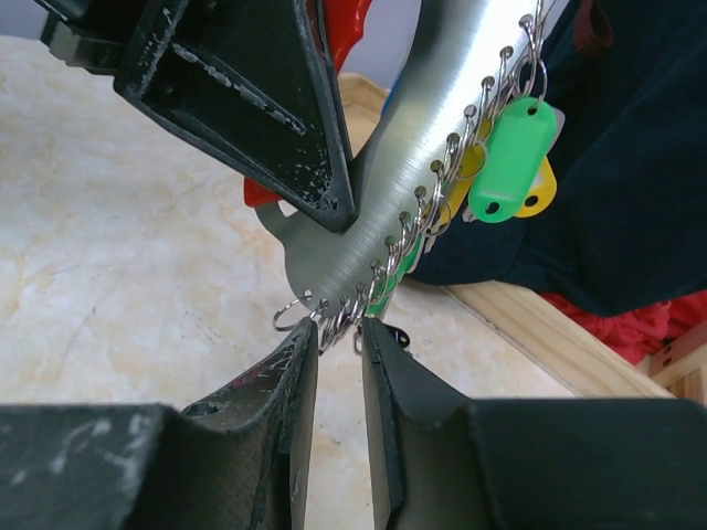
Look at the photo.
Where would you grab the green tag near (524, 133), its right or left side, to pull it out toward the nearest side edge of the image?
right
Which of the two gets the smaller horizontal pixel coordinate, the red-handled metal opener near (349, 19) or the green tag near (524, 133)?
the red-handled metal opener
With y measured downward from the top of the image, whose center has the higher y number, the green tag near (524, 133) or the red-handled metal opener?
the green tag
